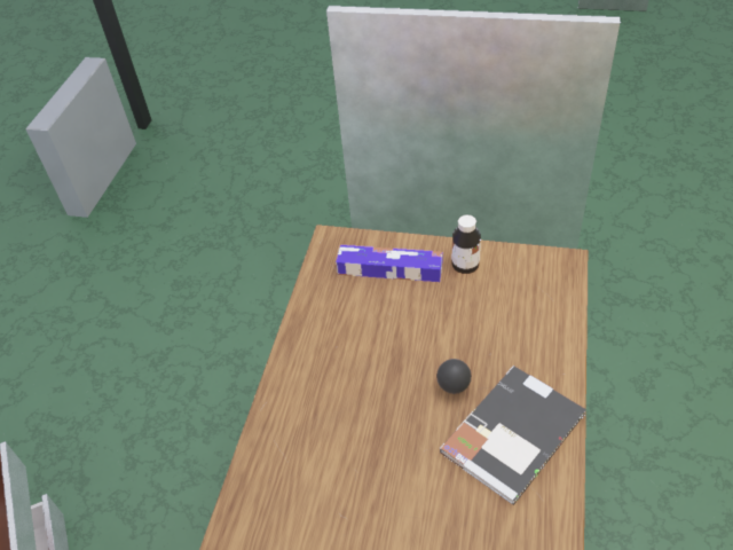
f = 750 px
**How far off is the book located at [513, 433] from whoever took this picture? (in m) Answer in JSON.**
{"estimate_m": 1.16}

**Range to the ball located at [454, 376]? (in m) Answer in JSON.**
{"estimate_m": 1.20}

**Need depth of the box located at [389, 262] from the camera. (in m) Answer in JSON.**
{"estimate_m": 1.40}

**Which is further off, the point at [473, 260] or the point at [507, 499]? Answer in JSON.**
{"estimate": "point at [473, 260]"}

**What's the z-distance of the bottle located at [466, 246] from the camera? (in m) Answer in JSON.**
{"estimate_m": 1.36}

